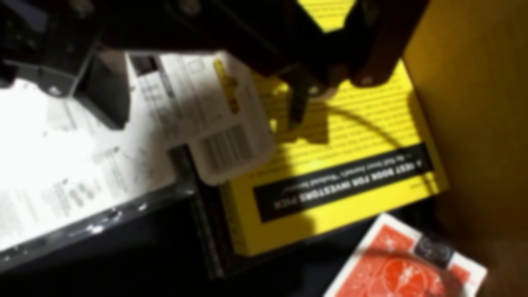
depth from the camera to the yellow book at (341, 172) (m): 0.181
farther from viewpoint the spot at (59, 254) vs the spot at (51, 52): spot at (59, 254)
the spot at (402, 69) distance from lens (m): 0.207
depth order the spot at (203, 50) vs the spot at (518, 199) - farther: spot at (518, 199)
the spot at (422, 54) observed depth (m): 0.194
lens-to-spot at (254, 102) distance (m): 0.172
